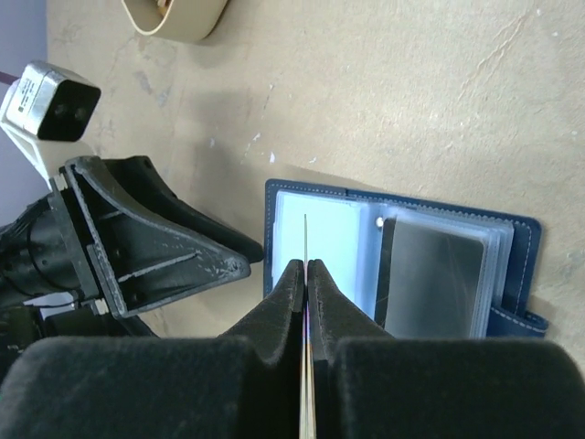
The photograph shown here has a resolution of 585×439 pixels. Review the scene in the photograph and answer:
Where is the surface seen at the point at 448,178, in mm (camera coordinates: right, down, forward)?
(77, -20, 192)

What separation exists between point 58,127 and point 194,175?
112mm

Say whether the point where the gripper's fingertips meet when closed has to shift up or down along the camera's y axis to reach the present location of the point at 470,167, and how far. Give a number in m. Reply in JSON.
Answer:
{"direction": "up", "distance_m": 0.042}

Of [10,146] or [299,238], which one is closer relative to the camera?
[299,238]

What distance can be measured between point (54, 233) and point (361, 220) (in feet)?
0.639

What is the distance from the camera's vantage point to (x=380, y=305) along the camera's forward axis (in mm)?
211

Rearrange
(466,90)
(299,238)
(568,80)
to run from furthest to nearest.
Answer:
(299,238) > (466,90) > (568,80)

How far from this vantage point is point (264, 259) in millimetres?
277

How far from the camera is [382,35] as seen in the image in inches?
8.22

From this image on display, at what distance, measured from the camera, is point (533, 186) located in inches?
6.54

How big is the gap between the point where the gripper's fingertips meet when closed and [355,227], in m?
0.077

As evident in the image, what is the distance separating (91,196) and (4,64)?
1.603 feet

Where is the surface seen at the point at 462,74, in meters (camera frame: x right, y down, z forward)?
(0.079, -0.068, 0.182)

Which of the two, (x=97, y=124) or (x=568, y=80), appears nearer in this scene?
(x=568, y=80)

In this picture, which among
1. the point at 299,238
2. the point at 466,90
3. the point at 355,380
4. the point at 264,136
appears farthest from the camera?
the point at 264,136

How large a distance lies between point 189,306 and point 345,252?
211 mm

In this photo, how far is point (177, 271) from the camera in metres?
0.252

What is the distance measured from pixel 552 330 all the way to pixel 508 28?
132 mm

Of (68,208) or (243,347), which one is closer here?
(243,347)

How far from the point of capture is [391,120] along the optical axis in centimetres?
21.0

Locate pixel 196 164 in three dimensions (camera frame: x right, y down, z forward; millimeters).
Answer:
(-82, -47, 346)

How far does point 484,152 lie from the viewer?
0.586 ft

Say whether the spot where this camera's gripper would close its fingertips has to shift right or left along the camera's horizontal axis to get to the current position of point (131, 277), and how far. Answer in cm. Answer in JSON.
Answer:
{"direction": "left", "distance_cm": 10.5}

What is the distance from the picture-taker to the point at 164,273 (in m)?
0.253

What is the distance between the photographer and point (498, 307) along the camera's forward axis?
17.0cm

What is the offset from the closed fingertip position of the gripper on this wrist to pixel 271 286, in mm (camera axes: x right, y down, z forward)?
(-19, 28, 122)

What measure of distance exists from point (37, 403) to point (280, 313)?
6.3 centimetres
